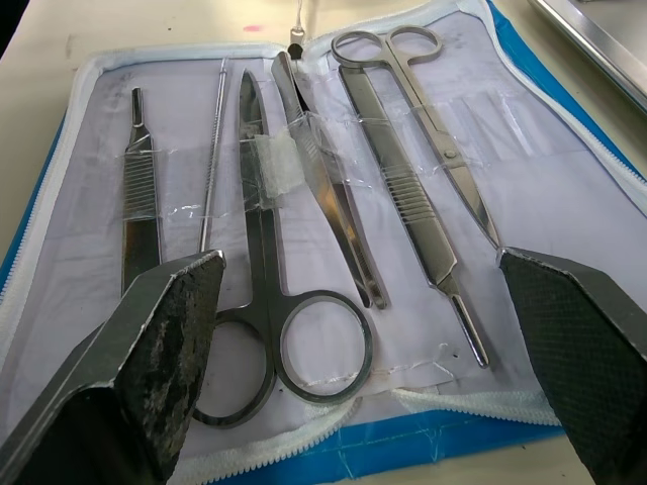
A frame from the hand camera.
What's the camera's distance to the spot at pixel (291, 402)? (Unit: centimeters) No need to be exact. 9
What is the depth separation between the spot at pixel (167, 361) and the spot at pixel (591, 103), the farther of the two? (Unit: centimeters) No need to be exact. 8
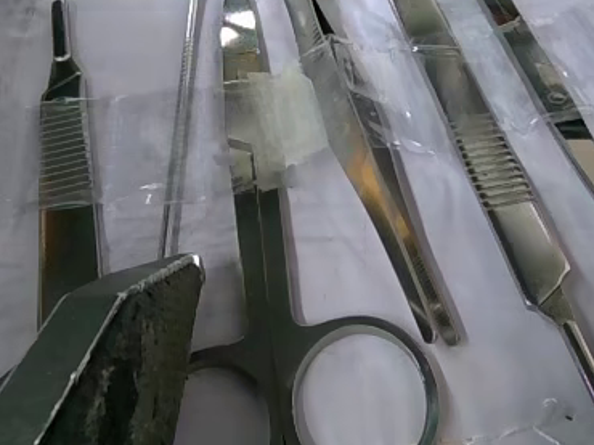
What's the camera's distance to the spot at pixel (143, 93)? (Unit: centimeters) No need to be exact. 14
